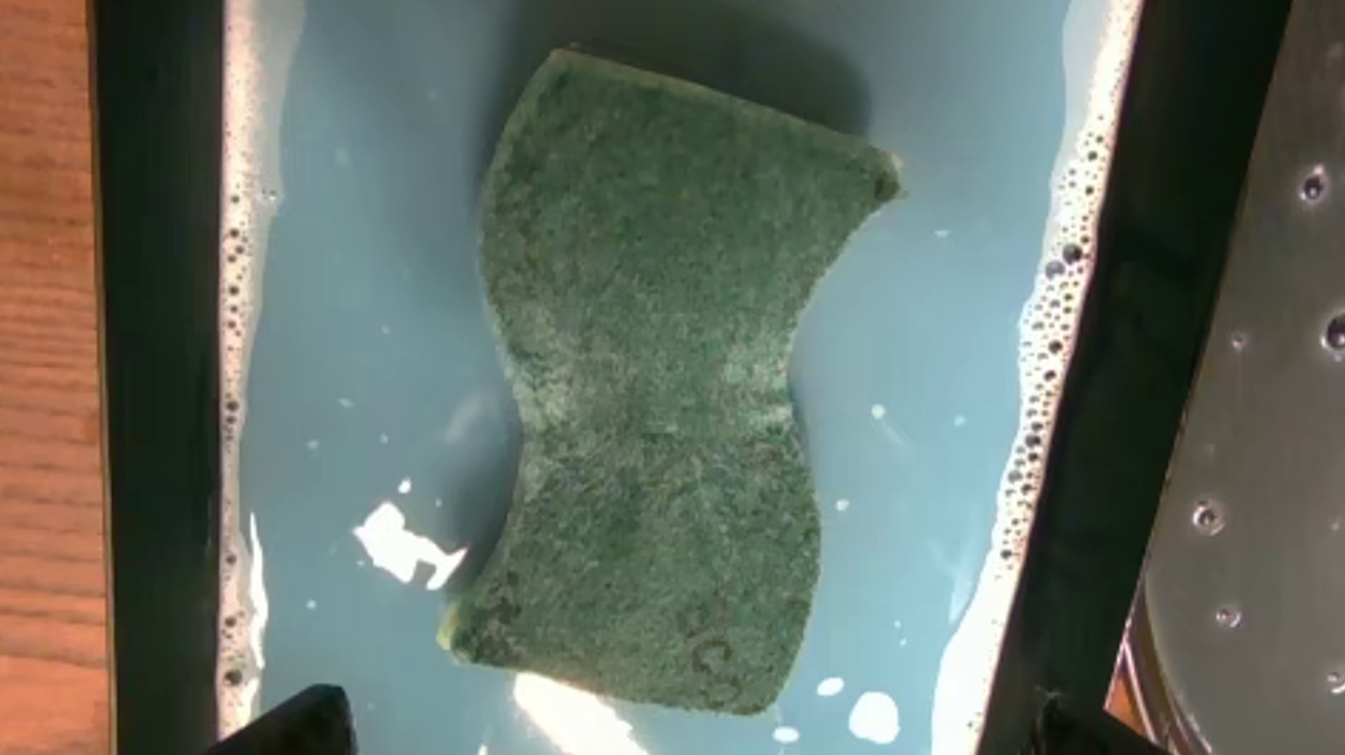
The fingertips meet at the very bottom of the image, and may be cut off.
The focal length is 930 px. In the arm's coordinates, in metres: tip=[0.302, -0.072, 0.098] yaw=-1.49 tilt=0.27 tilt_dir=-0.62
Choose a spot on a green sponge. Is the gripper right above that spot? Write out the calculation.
Green sponge: pixel (676, 200)
Where the gripper would land: (612, 491)
Error right in the picture ≈ 0.011 m
Error up in the picture ≈ 0.052 m
Picture right, in the arm's axes = (cos(yaw), sin(yaw)) = (cos(-1.49), sin(-1.49)) = (0.081, -0.997)
Picture up, in the arm's axes = (-sin(yaw), cos(yaw)) = (0.997, 0.081)
Move = error right × picture right + error up × picture up = 0.011 × (0.081, -0.997) + 0.052 × (0.997, 0.081) = (0.053, -0.007) m
Target = tip + move = (0.302, -0.072) + (0.053, -0.007) = (0.355, -0.079) m
Length of the move = √(0.053² + (-0.007)²) = 0.053 m
Lined up (within 0.02 m)? 0.053 ≥ 0.02, so no
